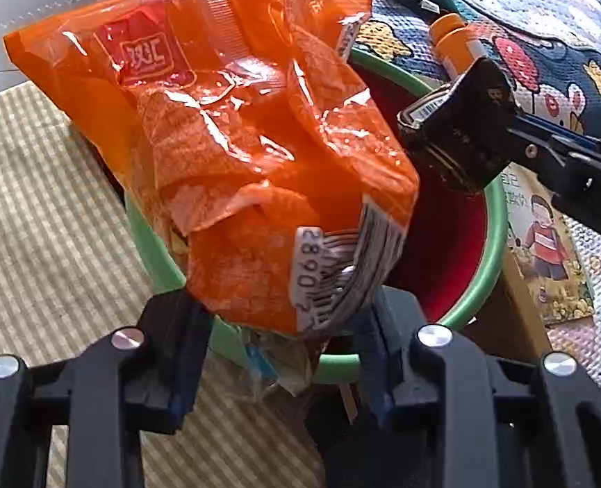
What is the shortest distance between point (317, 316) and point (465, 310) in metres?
0.181

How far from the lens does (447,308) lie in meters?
0.258

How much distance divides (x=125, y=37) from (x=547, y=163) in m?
0.147

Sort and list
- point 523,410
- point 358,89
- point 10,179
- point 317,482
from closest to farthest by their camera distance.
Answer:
point 523,410, point 358,89, point 317,482, point 10,179

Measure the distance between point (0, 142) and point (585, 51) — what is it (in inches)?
42.60

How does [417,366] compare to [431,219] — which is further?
[431,219]

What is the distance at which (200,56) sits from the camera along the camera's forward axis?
0.087m

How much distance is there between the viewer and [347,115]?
3.44 inches

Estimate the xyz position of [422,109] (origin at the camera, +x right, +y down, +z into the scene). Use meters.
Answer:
(0.054, -0.058, 0.177)

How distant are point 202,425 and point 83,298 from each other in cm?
11.9

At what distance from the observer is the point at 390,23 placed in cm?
50.1

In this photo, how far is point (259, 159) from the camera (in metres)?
0.077

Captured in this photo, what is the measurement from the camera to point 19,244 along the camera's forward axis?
10.68 inches

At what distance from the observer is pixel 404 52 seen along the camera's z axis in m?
0.469

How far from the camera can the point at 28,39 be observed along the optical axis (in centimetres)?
8.5

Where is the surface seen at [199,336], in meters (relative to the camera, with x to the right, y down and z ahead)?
(-0.022, 0.021, 0.092)

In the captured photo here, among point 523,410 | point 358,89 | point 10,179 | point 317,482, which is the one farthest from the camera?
point 10,179

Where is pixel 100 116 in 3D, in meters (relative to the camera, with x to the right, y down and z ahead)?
(-0.046, -0.028, 0.087)

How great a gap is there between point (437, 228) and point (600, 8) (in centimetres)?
143.7

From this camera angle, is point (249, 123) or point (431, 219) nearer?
point (249, 123)

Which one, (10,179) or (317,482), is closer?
(317,482)

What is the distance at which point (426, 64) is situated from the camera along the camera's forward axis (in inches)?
18.78

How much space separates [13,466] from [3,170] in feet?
1.073
